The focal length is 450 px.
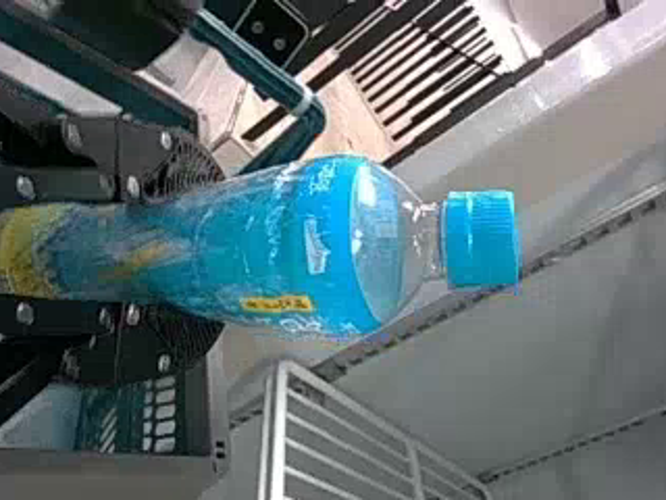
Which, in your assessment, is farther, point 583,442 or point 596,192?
point 583,442

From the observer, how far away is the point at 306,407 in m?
0.31

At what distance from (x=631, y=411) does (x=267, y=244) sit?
0.45 metres

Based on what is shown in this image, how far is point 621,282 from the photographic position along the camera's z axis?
0.29 metres

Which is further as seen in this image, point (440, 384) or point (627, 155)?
point (440, 384)

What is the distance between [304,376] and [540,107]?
0.724 ft

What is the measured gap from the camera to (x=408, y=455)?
0.38 m

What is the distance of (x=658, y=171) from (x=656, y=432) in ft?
1.07

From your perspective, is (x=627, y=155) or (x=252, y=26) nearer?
(x=627, y=155)

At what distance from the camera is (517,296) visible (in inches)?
11.59

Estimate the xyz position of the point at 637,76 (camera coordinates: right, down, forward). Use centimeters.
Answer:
(14.3, -8.2, 20.1)

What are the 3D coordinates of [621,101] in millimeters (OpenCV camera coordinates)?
(140, -72, 209)

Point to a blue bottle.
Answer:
(277, 244)

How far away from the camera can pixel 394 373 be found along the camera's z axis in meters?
0.34

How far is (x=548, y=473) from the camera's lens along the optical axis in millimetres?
458

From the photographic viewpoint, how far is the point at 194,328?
0.16 meters

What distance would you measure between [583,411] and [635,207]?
0.24 metres

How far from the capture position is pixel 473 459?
0.45 meters
